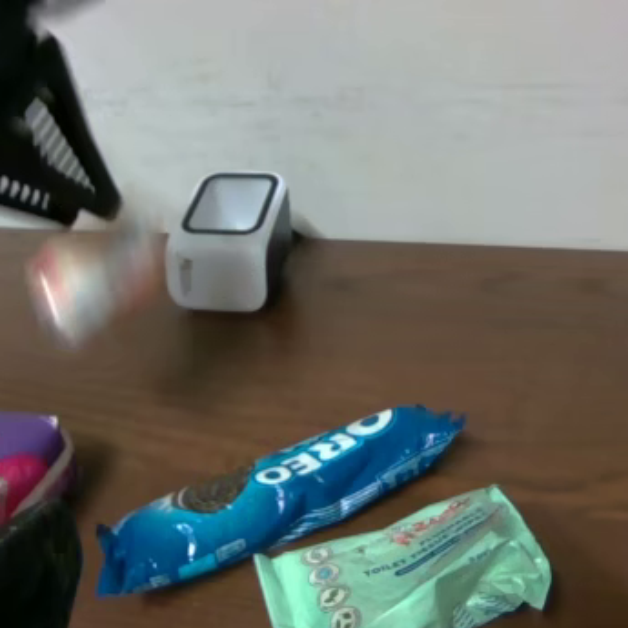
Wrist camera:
Query: In the wrist cam, what up/down offset separates the end effector's pointing axis from the green packet seen at (381, 592)? (in mm)
Result: 124mm down
Query: Is the gripper more to the left than the blue Oreo pack seen at (235, 516) is? (yes/no)
Result: No
Query: How far apart sideways are the gripper tips and the green packet seen at (381, 592), and in what direction? (in mm)
Result: 7mm right
